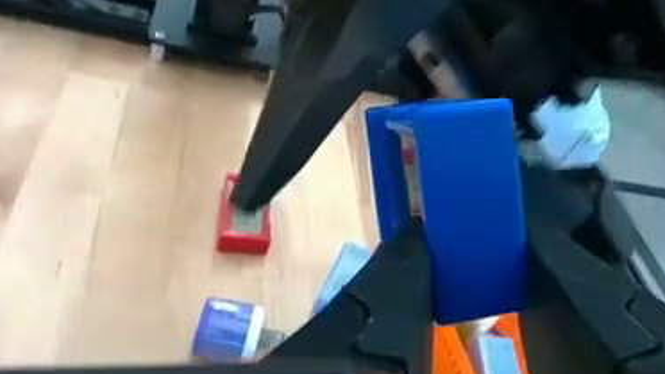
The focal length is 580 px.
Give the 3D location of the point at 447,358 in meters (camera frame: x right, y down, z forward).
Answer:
(0.072, 0.106, 0.362)

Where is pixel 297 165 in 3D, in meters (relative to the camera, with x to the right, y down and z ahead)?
(-0.008, -0.006, 0.151)

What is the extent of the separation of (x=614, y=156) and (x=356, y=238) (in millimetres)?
2332

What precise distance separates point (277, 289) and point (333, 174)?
13.1 centimetres

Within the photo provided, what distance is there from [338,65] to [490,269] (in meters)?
0.081

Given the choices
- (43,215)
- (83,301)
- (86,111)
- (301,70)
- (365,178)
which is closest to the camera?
(301,70)

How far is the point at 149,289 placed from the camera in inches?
15.16

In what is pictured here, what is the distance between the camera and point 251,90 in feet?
1.826

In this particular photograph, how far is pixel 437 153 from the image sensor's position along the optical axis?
0.291 feet

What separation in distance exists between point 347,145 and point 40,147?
9.44 inches

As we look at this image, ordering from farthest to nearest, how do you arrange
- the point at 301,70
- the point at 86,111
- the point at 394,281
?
the point at 86,111 → the point at 301,70 → the point at 394,281

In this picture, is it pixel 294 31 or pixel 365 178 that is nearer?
pixel 294 31

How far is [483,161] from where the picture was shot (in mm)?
88

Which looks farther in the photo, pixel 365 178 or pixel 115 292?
pixel 365 178

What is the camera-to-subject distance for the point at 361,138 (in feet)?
1.828

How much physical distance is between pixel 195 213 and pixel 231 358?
0.399 feet

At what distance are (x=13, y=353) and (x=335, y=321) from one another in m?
0.323

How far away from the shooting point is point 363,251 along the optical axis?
417mm

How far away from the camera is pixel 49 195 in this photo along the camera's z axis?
0.413 meters

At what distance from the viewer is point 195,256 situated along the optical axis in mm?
410

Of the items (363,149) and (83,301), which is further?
(363,149)

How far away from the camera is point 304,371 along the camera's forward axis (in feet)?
0.121

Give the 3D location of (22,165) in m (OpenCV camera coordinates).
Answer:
(-0.204, -0.016, 0.423)
